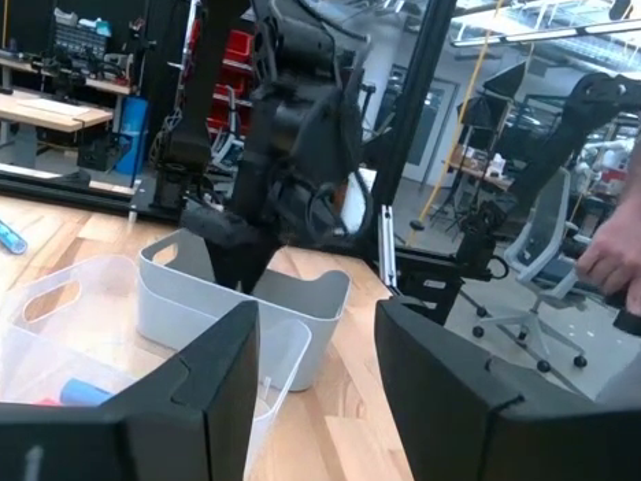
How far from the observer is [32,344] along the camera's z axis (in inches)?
10.23

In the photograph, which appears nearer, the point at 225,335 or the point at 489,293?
the point at 225,335

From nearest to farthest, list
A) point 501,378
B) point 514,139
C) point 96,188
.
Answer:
point 501,378
point 96,188
point 514,139

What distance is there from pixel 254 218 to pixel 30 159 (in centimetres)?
205.1

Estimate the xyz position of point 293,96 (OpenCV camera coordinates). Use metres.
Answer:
(-0.024, -0.123, 0.381)

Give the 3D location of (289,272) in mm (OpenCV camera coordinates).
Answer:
(-48, 49, 680)

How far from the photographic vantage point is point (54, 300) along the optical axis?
0.42 meters

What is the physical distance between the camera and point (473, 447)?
0.07m

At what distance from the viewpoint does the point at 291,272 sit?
682 mm

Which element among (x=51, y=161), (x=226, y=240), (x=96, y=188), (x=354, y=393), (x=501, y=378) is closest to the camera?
(x=501, y=378)

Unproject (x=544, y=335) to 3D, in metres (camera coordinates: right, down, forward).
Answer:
(1.448, 0.617, 3.002)

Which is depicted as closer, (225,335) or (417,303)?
(225,335)

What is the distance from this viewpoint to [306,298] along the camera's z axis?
49.8cm

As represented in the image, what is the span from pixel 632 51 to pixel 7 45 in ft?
18.82

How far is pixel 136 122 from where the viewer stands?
147.45 inches

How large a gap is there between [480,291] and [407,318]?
3.75 meters

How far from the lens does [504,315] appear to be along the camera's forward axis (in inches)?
125.91

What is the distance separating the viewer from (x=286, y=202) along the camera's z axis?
1.339 ft

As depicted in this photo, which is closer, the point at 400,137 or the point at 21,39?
the point at 400,137

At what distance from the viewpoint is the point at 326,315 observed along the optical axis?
48.6cm

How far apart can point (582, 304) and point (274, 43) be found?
2.82m

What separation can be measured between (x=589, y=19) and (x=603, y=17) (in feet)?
0.36

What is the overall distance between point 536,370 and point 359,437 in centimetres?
261.5
